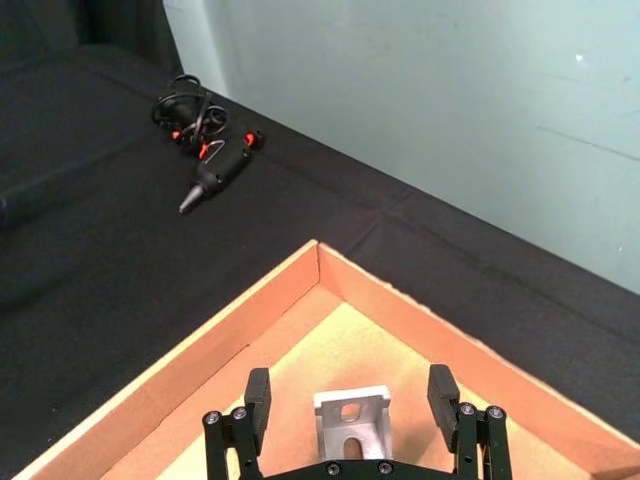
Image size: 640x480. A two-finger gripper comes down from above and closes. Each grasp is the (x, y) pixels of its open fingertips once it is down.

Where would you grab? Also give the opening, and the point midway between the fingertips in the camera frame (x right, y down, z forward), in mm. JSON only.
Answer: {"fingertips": [[175, 157], [234, 113]], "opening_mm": 86, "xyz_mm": [-106, -101, 371]}

